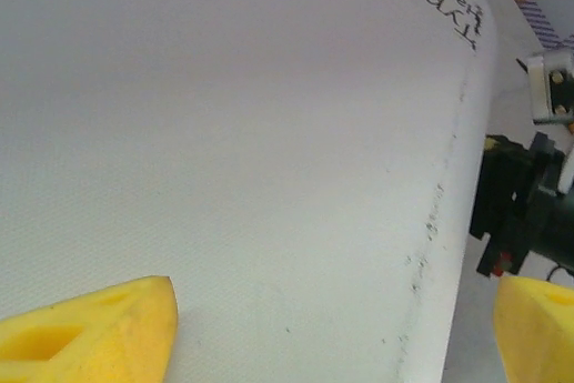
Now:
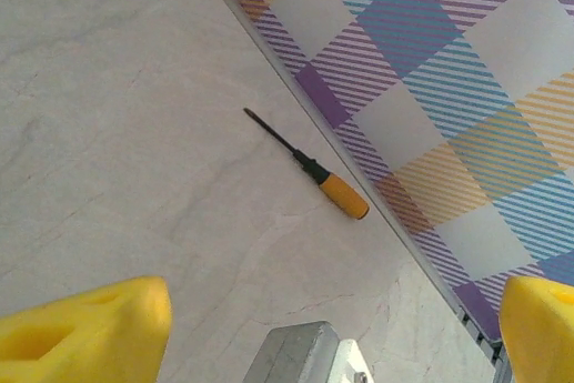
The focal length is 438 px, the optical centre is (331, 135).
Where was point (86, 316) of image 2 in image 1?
on the gripper
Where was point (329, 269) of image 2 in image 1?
hidden
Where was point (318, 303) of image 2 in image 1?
hidden
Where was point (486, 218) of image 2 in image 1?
out of view
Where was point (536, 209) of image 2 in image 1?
out of view
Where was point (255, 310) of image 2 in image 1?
hidden
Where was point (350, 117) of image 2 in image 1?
out of view
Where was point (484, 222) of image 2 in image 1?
out of view
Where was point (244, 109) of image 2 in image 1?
[517, 59]
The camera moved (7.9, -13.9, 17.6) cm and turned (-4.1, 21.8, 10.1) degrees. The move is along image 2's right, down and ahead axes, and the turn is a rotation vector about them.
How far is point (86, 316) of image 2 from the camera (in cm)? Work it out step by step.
Match in image 1: it moves with the camera, so can't triangulate
Estimated depth: about 7.1 cm
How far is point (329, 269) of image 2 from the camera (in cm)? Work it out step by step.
Match in image 1: hidden, so can't triangulate
Estimated depth: about 40.7 cm
